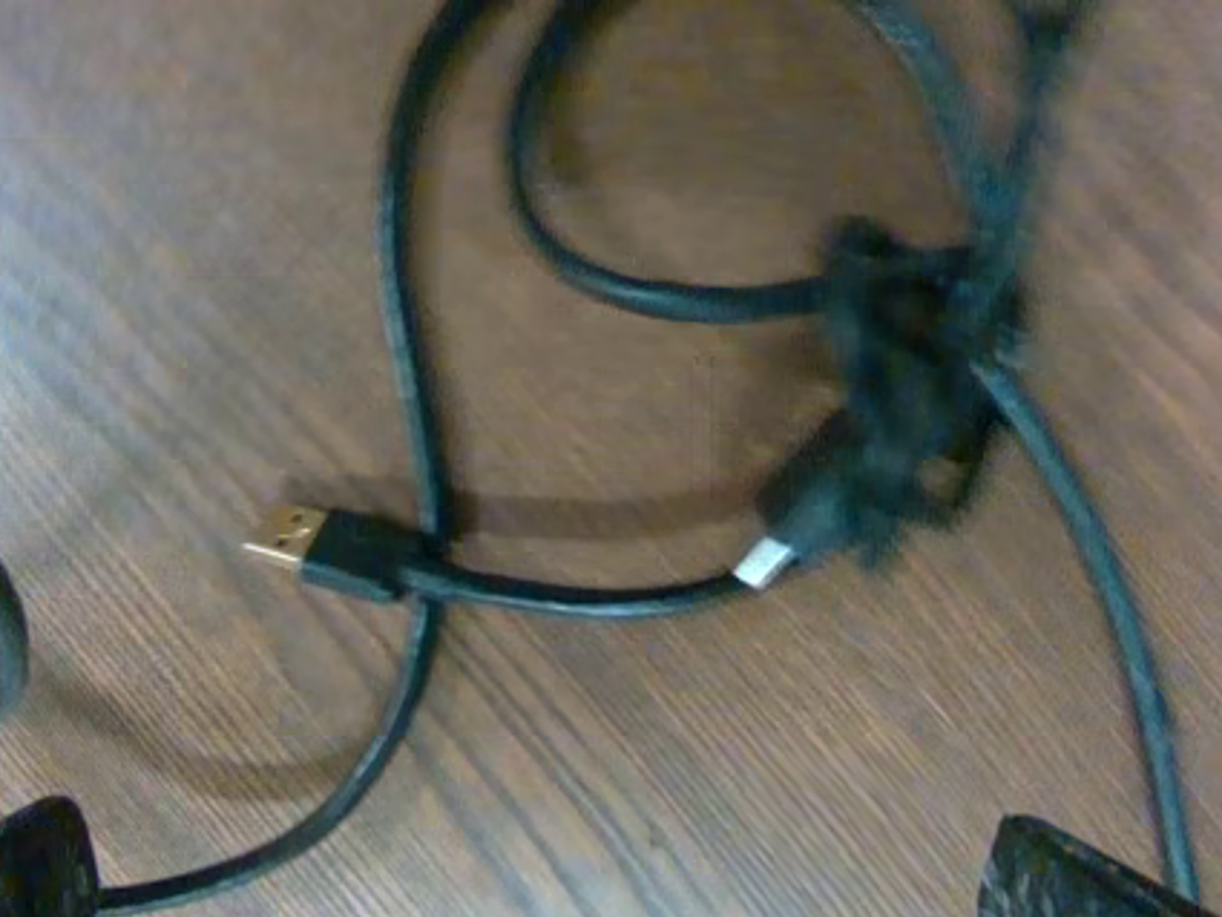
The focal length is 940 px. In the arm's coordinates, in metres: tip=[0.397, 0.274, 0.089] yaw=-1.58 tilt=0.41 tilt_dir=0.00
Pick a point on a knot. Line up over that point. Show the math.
Knot: at (921, 412)
Spot straight below the gripper: (551, 674)
Gap right in the image ~ 0.071 m
Gap up in the image ~ 0.053 m
Image right, in the arm's axes = (cos(yaw), sin(yaw)) = (cos(-1.58), sin(-1.58)) = (-0.009, -1.000)
Image up, in the arm's axes = (-sin(yaw), cos(yaw)) = (1.000, -0.009)
Move = gap right * image right + gap up * image up = 0.071 * (-0.009, -1.000) + 0.053 * (1.000, -0.009) = (0.052, -0.071) m
Goal = tip + move = (0.397, 0.274) + (0.052, -0.071) = (0.449, 0.203) m
Distance to move = sqrt(0.052**2 + (-0.071)**2) = 0.088 m
Lined up already (within 0.02 m)? 0.088 >= 0.02, so no
